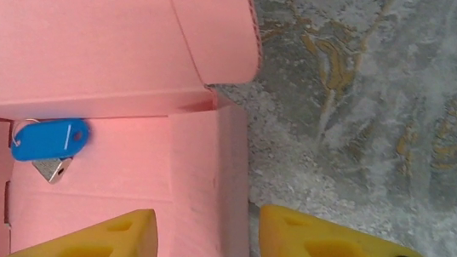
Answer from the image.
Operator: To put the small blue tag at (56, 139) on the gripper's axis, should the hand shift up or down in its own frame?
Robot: down
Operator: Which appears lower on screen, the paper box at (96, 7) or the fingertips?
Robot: the fingertips
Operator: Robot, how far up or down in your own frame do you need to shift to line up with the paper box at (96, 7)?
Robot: up: 0.053 m
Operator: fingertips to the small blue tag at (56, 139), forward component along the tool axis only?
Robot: 0.083 m
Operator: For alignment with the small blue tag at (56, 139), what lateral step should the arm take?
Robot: left: 0.080 m
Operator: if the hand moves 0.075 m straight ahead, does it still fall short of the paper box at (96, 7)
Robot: nope
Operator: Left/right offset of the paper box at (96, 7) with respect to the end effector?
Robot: left: 0.035 m
